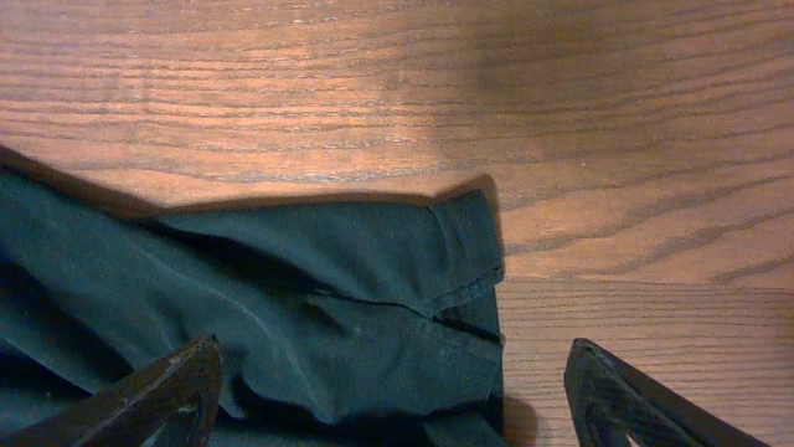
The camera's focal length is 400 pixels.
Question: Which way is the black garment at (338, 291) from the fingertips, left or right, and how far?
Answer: 0.032 meters to the left.

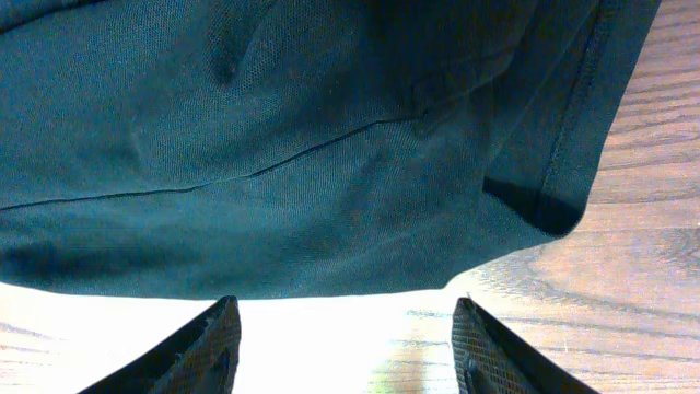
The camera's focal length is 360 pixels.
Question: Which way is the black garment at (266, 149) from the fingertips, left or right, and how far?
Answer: 0.033 meters to the left.

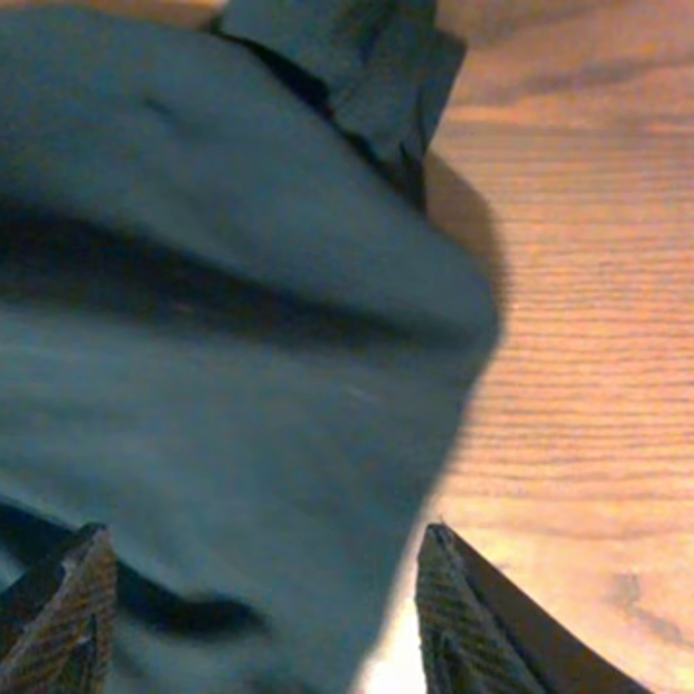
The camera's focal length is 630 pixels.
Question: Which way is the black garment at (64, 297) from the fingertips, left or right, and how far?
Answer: 0.080 meters to the left.

